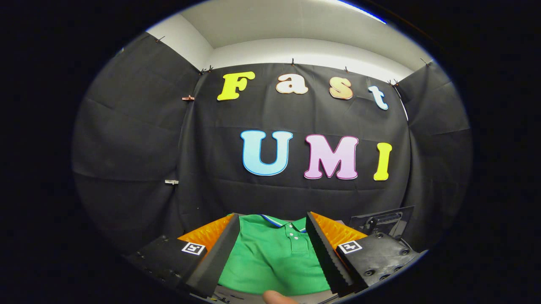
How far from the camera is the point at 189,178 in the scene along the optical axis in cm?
86.6

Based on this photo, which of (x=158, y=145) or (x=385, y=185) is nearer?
(x=158, y=145)

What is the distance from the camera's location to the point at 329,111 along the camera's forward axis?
87.9cm

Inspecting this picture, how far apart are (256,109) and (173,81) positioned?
73.1 cm

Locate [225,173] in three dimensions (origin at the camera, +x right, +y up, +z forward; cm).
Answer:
(-31.9, -11.9, 87.8)

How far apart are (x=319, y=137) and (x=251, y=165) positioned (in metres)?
0.490

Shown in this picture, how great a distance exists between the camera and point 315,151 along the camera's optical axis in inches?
34.14

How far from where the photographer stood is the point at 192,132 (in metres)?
0.903

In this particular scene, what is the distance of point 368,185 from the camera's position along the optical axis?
81.2cm

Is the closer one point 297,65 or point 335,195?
point 335,195

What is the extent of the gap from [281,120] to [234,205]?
728 millimetres

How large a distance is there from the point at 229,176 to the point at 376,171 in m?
1.055

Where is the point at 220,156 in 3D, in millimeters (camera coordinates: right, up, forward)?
(-361, 7, 887)

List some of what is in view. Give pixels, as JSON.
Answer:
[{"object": "black cloth wall", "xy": [135, 139]}, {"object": "green polo shirt", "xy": [274, 257]}]

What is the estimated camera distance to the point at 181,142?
0.860m

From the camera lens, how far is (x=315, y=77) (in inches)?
35.57

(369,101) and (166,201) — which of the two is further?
(369,101)

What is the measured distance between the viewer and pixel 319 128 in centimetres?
87.6
